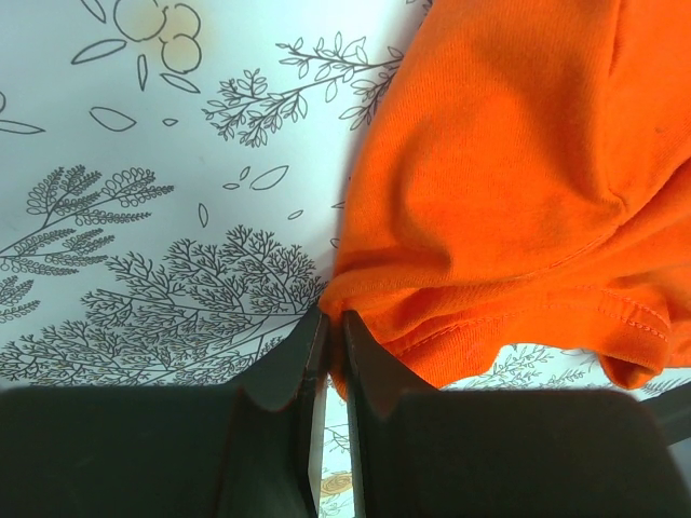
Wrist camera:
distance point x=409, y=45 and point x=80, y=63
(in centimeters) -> 7 cm
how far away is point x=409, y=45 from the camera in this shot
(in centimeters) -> 10 cm
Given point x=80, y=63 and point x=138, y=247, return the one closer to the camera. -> point x=80, y=63
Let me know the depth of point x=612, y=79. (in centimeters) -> 11 cm
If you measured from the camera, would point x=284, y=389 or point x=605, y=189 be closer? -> point x=284, y=389
